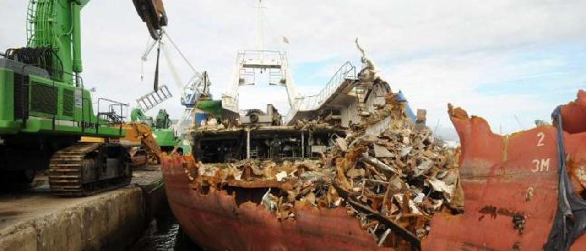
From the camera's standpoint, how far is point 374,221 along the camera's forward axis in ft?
18.6

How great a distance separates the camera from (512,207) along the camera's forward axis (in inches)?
149

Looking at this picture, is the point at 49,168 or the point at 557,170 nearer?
the point at 557,170

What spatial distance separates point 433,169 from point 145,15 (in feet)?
34.8

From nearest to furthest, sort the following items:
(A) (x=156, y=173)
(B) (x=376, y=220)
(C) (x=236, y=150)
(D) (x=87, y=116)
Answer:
(B) (x=376, y=220) → (D) (x=87, y=116) → (C) (x=236, y=150) → (A) (x=156, y=173)

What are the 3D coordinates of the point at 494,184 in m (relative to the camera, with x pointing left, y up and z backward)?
(-1.81, -0.53, -3.97)

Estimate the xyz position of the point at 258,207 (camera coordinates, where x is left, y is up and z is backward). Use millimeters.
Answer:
(575, -1366, -7348)

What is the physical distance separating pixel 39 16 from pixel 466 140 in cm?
1114

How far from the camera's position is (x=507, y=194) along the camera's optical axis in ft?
12.6

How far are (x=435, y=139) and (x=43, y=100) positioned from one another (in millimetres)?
8096

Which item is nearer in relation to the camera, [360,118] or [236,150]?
[360,118]

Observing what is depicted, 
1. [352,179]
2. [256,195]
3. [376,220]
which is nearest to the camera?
[376,220]

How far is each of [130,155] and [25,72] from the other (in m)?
5.22

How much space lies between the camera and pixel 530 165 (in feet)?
12.1

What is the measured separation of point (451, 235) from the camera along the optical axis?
4340mm

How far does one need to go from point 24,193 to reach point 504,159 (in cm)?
1065

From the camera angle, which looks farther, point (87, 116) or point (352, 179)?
point (87, 116)

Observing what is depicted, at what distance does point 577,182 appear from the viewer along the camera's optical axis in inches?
134

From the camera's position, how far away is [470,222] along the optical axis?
163 inches

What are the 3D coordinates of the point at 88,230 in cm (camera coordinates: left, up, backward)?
(389, -199, -842)

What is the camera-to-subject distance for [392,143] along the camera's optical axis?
25.6ft

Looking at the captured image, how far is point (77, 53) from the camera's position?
11859 mm

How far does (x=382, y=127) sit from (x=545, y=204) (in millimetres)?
7025
